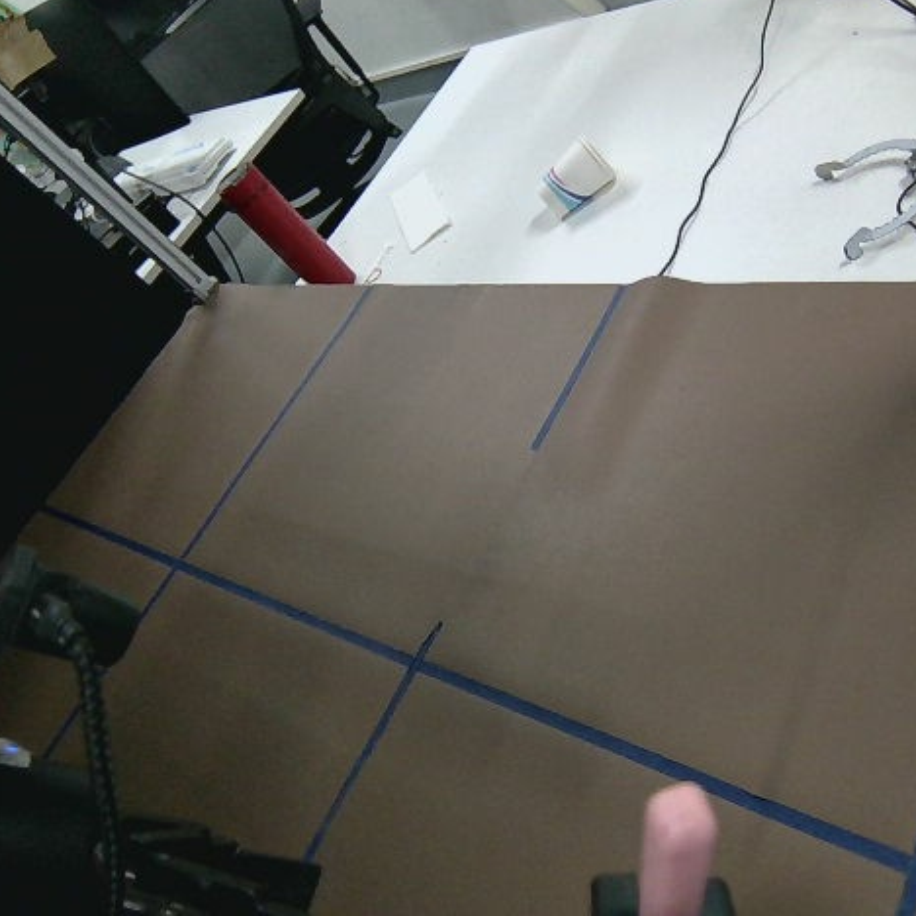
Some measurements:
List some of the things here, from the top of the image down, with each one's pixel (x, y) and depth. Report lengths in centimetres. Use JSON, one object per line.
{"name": "red cylinder", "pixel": [247, 190], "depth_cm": 123.1}
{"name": "white paper card", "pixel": [419, 212], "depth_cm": 139.5}

